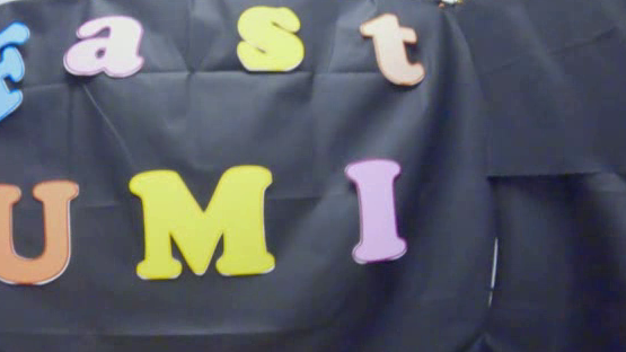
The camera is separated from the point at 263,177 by ninety centimetres.
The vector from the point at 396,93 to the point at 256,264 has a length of sixty-eight centimetres.
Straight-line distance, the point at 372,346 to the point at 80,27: one hundred thirty-six centimetres.
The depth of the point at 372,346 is ninety-two centimetres.
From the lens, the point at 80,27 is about eighty-two centimetres away.
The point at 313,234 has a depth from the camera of ninety-one centimetres.
